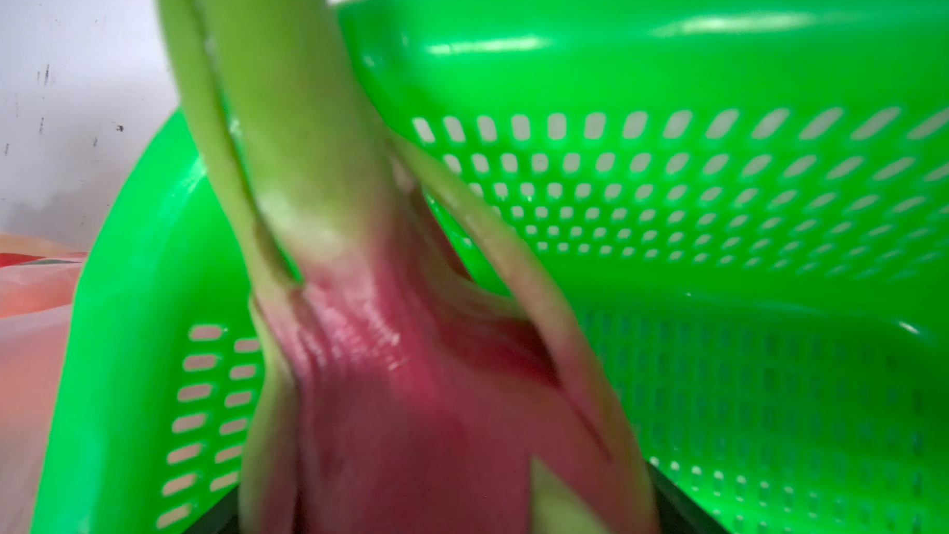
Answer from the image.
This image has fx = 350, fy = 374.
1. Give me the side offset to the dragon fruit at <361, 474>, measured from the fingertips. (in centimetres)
left 1.7 centimetres
